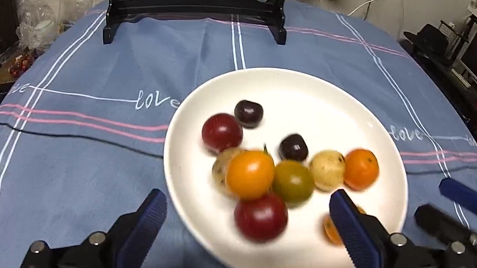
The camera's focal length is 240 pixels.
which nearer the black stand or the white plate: The white plate
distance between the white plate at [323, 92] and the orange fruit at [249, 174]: 8 inches
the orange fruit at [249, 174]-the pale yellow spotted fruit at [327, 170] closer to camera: The orange fruit
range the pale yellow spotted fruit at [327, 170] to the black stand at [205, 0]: 16 inches
